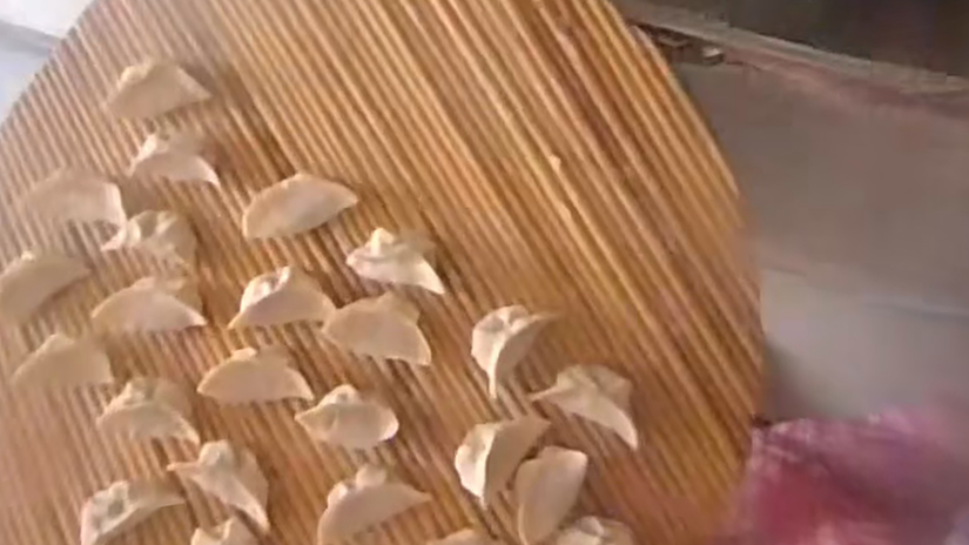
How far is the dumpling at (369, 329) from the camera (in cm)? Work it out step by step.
Edges: (320, 327), (430, 346)
Real span ≈ 6.5 cm
Apparent span = √((430 − 320)² + (346 − 327)²) = 112 px
Focal length ≈ 920 px
Distance from the camera = focal length × real span / apparent span = 920 × 6.5 / 112 = 53.4 cm
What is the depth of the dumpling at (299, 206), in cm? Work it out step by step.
Edges: (242, 233), (347, 186)
Real span ≈ 6.9 cm
Apparent span = √((347 − 242)² + (233 − 186)²) = 115 px
Distance from the camera = focal length × real span / apparent span = 920 × 6.9 / 115 = 55.2 cm
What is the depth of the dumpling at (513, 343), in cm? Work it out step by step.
Edges: (550, 313), (491, 396)
Real span ≈ 5.9 cm
Apparent span = √((550 − 491)² + (396 − 313)²) = 102 px
Distance from the camera = focal length × real span / apparent span = 920 × 5.9 / 102 = 53.2 cm
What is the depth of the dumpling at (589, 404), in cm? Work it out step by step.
Edges: (532, 394), (639, 447)
Real span ≈ 6.8 cm
Apparent span = √((639 − 532)² + (447 − 394)²) = 119 px
Distance from the camera = focal length × real span / apparent span = 920 × 6.8 / 119 = 52.6 cm
